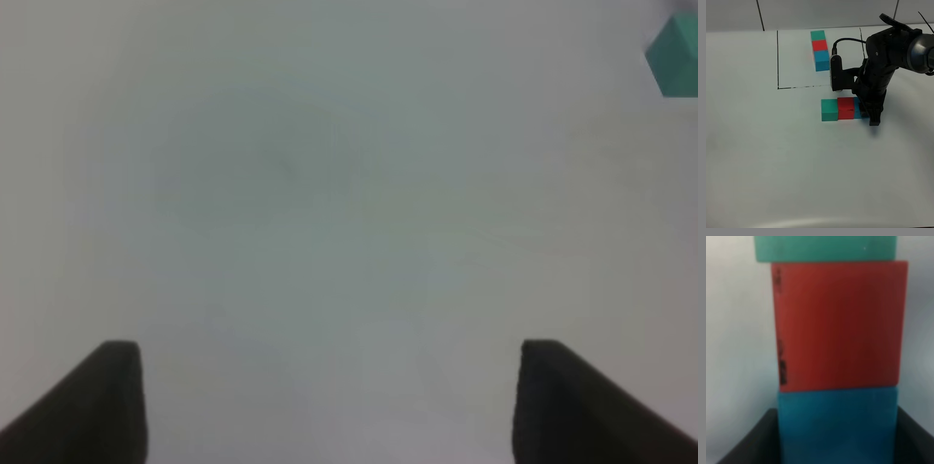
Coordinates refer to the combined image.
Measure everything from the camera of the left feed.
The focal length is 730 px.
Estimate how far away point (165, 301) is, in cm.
37.4
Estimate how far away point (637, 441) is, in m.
0.09
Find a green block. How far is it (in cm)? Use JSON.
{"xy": [675, 52], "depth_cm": 49.2}
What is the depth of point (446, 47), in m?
0.50
